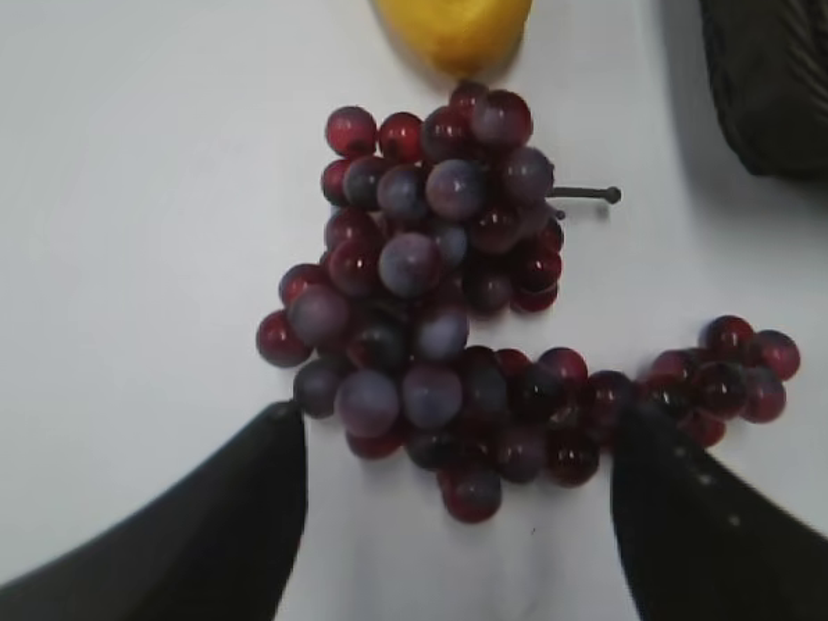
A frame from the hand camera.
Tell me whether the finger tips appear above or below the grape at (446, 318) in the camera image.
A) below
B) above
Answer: A) below
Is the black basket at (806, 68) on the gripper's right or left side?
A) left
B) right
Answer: B) right
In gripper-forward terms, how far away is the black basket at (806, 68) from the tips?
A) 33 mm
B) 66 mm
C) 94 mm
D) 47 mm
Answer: C) 94 mm
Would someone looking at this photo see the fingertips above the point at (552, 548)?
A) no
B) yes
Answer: B) yes
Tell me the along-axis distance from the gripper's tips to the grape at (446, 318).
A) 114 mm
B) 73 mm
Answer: B) 73 mm
